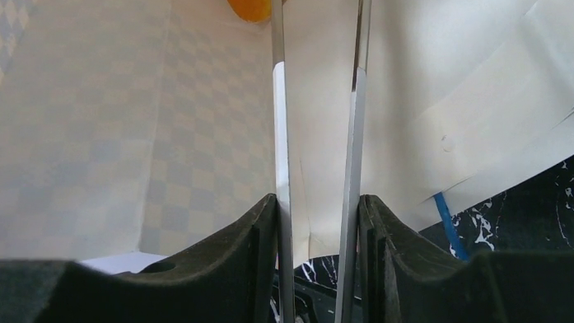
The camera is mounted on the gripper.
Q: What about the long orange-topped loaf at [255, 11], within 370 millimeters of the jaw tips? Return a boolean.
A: true
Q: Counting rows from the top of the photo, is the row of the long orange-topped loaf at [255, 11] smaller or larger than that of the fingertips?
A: smaller
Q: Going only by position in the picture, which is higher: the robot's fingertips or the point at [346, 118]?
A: the point at [346, 118]
